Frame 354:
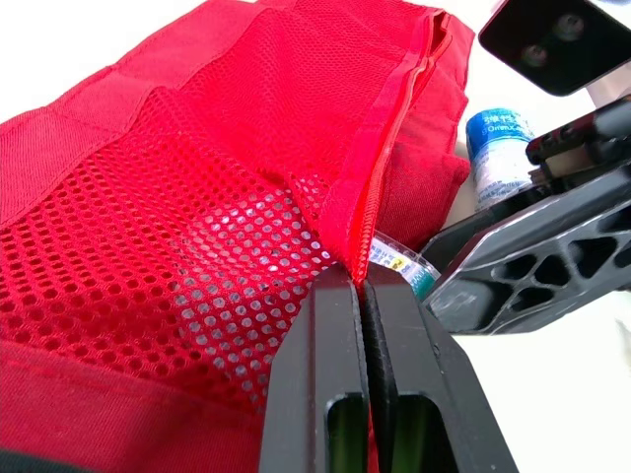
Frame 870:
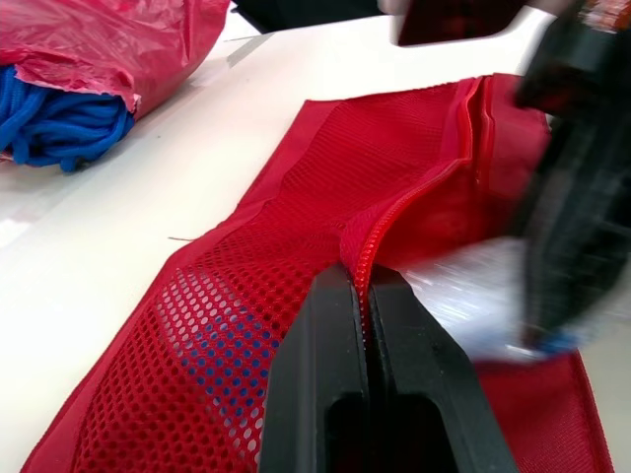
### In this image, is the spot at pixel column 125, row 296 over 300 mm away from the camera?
No

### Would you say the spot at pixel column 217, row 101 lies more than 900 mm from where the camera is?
No

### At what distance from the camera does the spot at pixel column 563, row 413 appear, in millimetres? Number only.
102

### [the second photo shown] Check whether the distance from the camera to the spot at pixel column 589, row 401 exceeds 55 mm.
Yes

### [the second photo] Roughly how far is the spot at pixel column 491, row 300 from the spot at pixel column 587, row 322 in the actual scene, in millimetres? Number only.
24

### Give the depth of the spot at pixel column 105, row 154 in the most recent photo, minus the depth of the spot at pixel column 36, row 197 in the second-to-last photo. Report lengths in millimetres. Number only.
238

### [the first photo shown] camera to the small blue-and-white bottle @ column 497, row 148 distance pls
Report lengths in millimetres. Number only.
202

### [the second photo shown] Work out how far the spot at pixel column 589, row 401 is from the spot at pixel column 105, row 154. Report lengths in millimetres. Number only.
380

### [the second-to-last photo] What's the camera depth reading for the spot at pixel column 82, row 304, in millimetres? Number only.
90

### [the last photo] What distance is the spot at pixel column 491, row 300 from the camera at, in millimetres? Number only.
96

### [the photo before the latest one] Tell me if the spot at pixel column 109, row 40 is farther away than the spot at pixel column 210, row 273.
Yes

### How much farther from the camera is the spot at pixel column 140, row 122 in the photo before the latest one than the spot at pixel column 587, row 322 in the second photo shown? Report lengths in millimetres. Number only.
52

